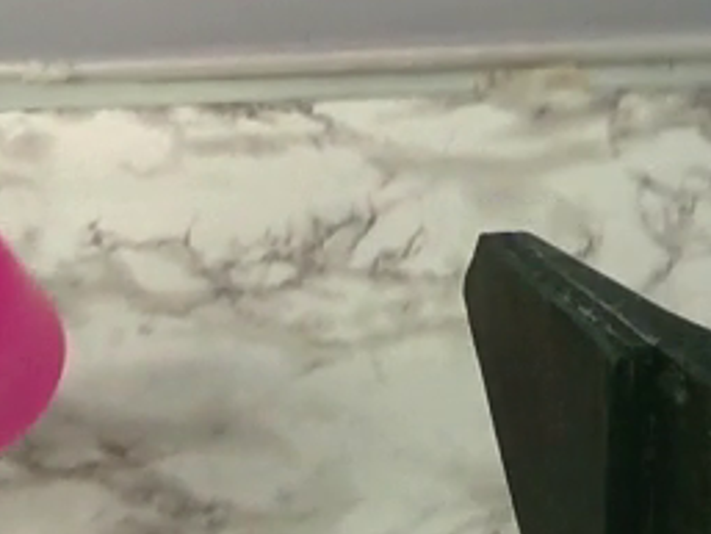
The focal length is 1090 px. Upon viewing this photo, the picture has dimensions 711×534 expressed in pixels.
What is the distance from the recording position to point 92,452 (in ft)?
1.653

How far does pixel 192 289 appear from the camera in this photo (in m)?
0.541

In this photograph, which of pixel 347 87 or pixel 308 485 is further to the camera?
pixel 347 87

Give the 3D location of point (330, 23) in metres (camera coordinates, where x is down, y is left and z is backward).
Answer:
(-0.135, 0.014, -0.598)

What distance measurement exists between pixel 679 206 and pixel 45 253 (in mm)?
314

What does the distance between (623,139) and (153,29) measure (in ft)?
0.858

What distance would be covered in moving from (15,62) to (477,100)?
27.7 centimetres

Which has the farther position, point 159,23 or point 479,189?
point 159,23

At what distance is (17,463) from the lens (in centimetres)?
50.3

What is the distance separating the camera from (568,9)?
0.584m

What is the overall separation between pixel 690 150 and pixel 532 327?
1.476ft

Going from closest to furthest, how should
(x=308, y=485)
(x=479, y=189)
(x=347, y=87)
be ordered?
(x=308, y=485), (x=479, y=189), (x=347, y=87)

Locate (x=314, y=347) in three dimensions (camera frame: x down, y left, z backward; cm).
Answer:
(3.6, 2.1, -52.0)

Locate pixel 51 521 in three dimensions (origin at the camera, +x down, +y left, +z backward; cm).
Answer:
(11.3, 13.6, -48.9)

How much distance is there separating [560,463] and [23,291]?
29.7cm

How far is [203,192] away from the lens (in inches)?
22.38

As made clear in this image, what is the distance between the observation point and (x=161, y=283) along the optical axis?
543 millimetres

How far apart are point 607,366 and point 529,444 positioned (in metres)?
0.027

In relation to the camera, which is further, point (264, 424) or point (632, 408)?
point (264, 424)

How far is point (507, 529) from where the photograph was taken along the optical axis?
1.551ft

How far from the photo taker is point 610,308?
116mm

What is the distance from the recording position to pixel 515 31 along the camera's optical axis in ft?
1.960

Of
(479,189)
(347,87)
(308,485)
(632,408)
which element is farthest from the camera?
(347,87)
